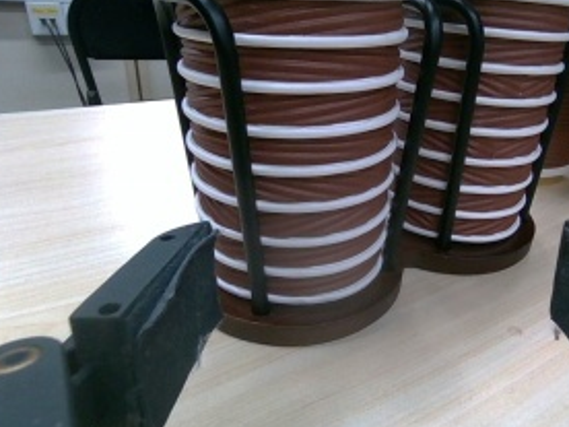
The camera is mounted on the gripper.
**From the camera, how far is the spot at pixel column 227, row 252?**
I'd say 7 inches.

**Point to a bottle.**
I can't find the bottle in this picture.

